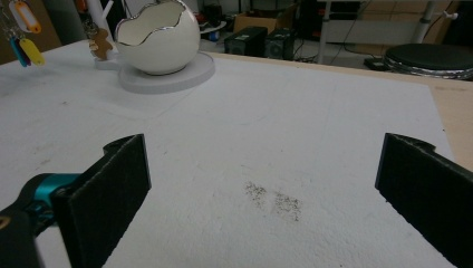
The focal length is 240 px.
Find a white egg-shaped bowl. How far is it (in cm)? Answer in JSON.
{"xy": [156, 36], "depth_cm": 33.7}
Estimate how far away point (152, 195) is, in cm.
21.3
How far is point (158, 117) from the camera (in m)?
0.32
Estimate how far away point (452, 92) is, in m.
0.37
